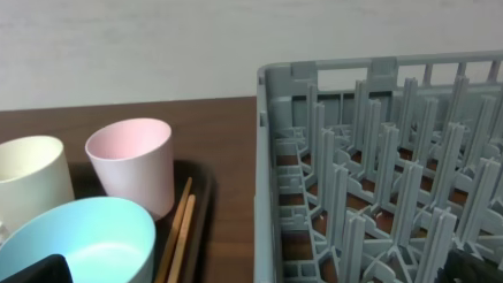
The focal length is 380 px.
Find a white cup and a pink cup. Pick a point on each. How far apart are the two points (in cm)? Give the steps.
White cup: at (38, 183), depth ≈ 30.9 cm
Pink cup: at (130, 145), depth ≈ 37.6 cm
Gap across the image ≈ 6.5 cm
Depth gap = 37.6 - 30.9 = 6.7 cm
Straight-line distance = √(gap across the image² + depth gap²) = √(6.5² + 6.7²) = 9.3 cm
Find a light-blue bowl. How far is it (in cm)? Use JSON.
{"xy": [97, 230], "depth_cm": 33.5}
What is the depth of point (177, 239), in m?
0.326
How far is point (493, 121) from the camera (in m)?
0.394
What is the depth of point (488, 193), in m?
0.276
